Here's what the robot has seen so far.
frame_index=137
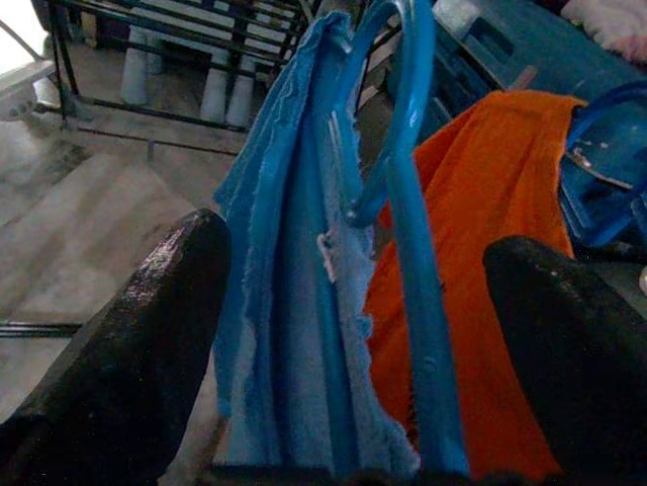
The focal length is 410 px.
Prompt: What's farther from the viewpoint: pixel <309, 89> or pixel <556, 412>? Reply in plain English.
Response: Pixel <309, 89> is the farther one.

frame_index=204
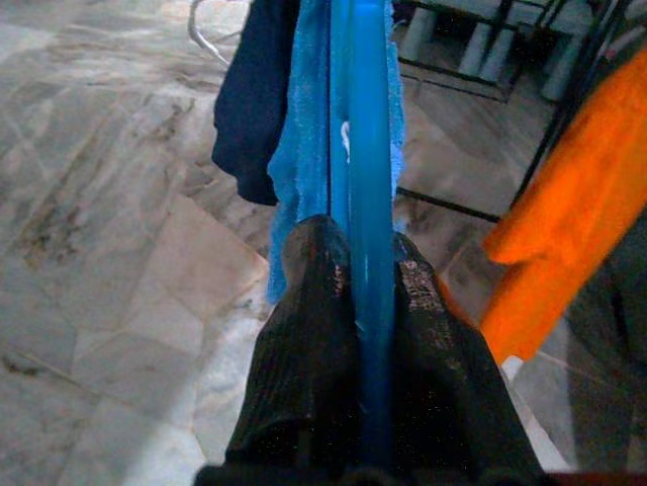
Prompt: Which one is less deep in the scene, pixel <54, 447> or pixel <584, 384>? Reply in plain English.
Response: Pretty sure it's pixel <54, 447>.

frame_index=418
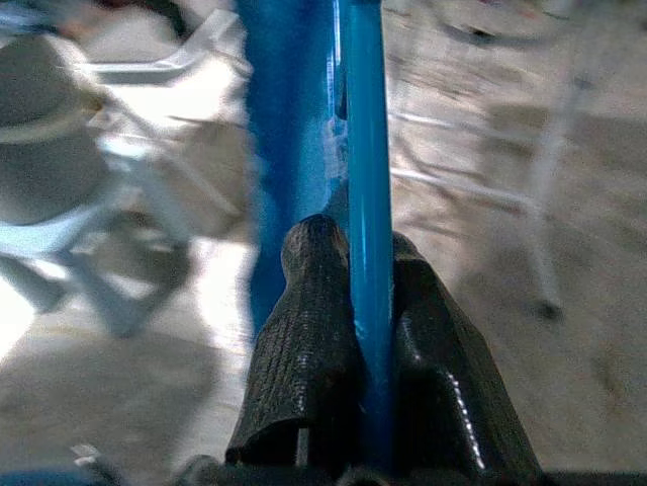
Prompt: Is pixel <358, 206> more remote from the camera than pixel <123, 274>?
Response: no

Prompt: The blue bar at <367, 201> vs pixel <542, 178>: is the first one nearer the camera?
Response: yes

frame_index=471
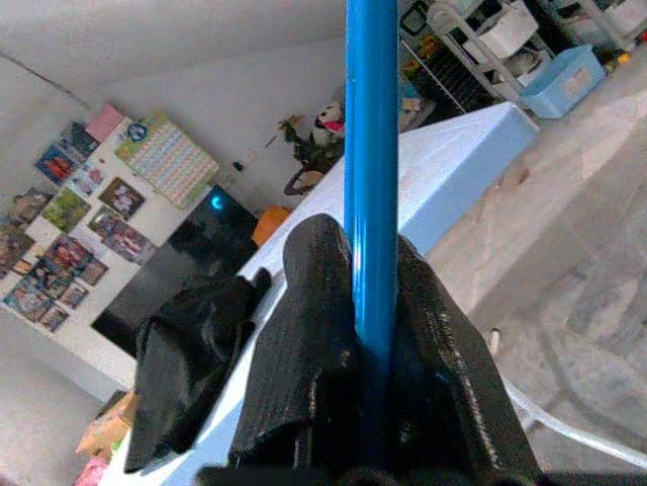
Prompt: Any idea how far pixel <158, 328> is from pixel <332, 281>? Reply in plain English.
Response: Roughly 0.587 m in a straight line.

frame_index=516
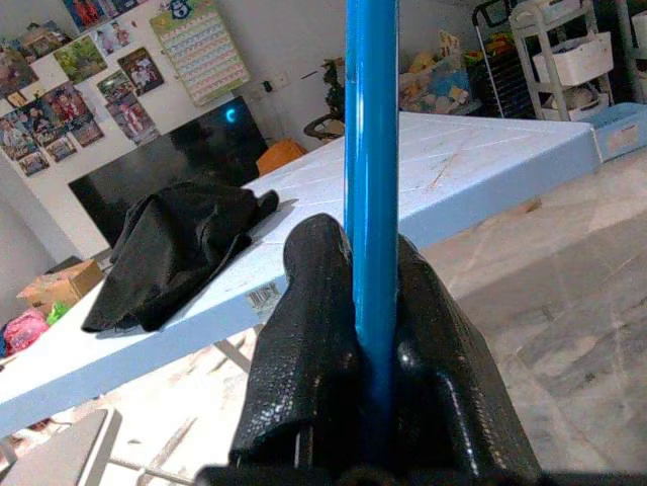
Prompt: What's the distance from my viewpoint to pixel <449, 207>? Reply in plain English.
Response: The depth is 0.436 m.

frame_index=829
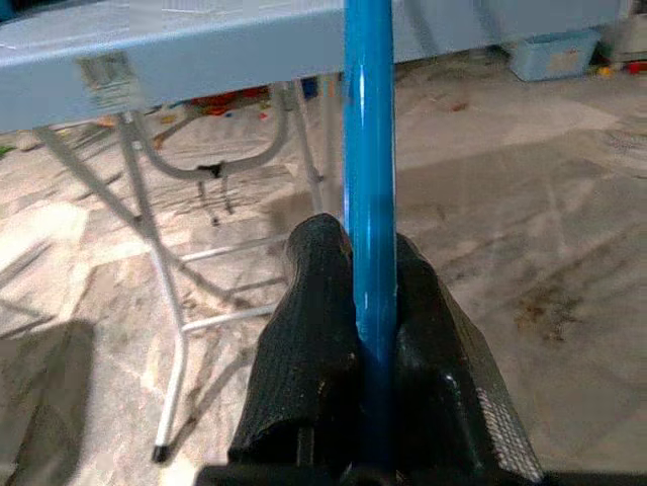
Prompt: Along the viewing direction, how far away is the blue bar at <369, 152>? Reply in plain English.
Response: The depth is 0.067 m.

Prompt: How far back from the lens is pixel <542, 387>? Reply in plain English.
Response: About 0.809 m from the camera.

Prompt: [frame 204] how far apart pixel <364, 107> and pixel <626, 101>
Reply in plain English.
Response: It comes to 0.390 m.

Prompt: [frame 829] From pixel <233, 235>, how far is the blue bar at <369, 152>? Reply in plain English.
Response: Looks like 1.245 m.

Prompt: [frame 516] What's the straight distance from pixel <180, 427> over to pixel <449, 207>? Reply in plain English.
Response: approx 1.518 m

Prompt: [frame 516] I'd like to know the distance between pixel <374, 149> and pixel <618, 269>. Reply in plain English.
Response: roughly 1.479 m

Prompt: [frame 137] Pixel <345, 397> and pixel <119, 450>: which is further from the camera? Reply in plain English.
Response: Pixel <345, 397> is the farther one.

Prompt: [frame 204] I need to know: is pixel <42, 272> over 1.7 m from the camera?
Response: no

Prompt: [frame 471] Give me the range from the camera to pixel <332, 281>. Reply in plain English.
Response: About 0.068 m from the camera.

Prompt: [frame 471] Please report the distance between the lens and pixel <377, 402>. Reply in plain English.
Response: The camera is 0.062 m from pixel <377, 402>.

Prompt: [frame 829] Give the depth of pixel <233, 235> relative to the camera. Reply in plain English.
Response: Pixel <233, 235> sits about 1.279 m away.

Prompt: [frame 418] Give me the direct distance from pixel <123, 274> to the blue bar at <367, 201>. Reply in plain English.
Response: roughly 1.083 m

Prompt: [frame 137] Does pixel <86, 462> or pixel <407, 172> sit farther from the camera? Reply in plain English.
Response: I'd go with pixel <407, 172>.

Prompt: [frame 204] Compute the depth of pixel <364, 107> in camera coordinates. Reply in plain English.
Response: Close to 0.078 m.

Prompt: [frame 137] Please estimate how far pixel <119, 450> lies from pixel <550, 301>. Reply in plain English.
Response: It comes to 0.078 m.

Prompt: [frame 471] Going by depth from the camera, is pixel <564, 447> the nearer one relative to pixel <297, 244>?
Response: no

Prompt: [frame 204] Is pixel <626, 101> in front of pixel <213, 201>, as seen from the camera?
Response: yes

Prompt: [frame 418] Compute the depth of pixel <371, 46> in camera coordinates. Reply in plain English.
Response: That's 0.073 m.

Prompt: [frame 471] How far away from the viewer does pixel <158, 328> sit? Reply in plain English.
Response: Approximately 0.590 m.

